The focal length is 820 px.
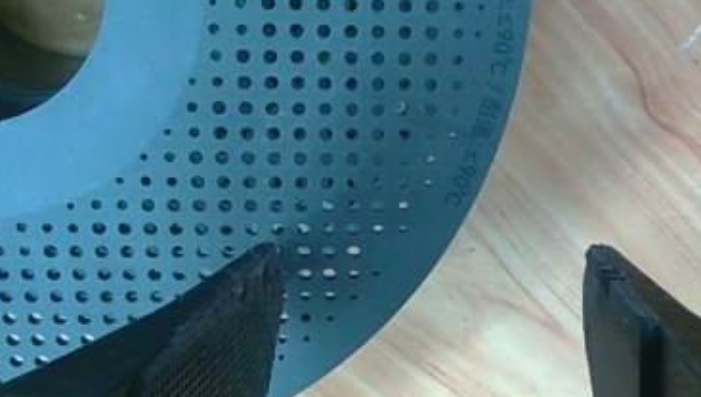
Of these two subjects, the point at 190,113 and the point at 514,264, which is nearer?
the point at 190,113

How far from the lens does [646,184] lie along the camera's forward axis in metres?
0.217

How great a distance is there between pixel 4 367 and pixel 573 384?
0.151m

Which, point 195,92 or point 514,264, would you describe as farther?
point 514,264

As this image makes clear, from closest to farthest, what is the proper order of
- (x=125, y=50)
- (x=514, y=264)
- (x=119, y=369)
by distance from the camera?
(x=119, y=369) → (x=125, y=50) → (x=514, y=264)

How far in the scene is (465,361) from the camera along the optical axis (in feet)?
0.788

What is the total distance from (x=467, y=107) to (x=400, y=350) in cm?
10.9

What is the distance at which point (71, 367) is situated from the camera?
3.80 inches

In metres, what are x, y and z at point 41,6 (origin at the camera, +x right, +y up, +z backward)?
(-0.075, 0.047, -0.211)

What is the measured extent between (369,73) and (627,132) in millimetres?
96

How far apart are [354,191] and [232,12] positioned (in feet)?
0.131

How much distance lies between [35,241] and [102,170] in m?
0.020

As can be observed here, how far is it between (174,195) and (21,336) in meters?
0.044

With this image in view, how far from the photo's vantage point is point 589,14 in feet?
0.662

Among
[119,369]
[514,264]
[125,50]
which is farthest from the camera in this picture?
[514,264]

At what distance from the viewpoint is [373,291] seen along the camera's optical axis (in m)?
0.168

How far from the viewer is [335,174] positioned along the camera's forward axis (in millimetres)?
156

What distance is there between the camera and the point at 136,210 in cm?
15.9

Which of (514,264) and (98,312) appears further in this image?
(514,264)

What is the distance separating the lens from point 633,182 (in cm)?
21.7

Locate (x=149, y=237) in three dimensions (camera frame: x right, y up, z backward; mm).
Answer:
(-37, -7, -161)

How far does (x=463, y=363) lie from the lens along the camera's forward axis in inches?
9.47

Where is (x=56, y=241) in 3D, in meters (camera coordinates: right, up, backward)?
(-0.054, -0.008, -0.162)
